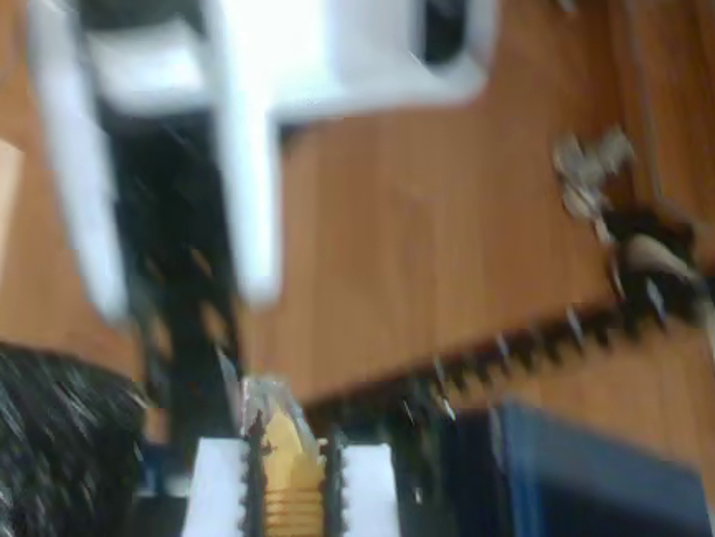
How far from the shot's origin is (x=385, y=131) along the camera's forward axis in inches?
95.19

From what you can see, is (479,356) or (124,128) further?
(479,356)

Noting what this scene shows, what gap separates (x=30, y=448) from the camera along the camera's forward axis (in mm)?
560

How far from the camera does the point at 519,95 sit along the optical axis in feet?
9.731

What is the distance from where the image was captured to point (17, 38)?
174.4 cm

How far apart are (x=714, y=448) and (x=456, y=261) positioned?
3.637 ft

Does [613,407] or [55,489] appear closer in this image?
[55,489]

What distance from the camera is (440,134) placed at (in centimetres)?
258.8

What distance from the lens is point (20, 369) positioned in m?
0.570

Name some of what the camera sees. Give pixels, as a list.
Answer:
- cable (291, 498)

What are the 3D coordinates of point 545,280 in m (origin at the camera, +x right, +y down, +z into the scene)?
(0.506, 0.031, 2.746)

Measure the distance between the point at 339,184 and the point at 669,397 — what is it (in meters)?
1.275

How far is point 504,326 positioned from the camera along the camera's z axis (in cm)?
253.0

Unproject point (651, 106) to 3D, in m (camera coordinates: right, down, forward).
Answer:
(0.893, -0.494, 3.125)

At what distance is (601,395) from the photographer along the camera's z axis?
8.666 ft

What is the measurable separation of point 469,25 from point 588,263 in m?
2.668

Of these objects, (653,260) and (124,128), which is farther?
(653,260)

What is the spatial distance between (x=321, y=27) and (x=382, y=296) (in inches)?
72.34
